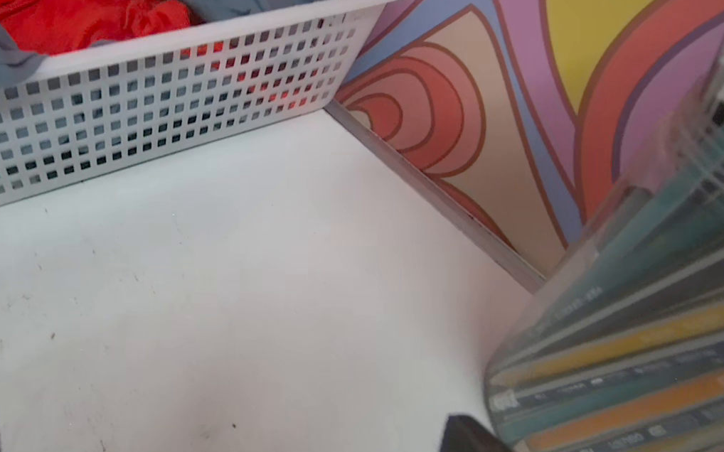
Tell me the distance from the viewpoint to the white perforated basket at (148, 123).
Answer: 27.0 cm
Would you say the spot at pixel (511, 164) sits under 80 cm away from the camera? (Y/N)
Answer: Y
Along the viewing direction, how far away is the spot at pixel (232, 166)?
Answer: 32.3 cm
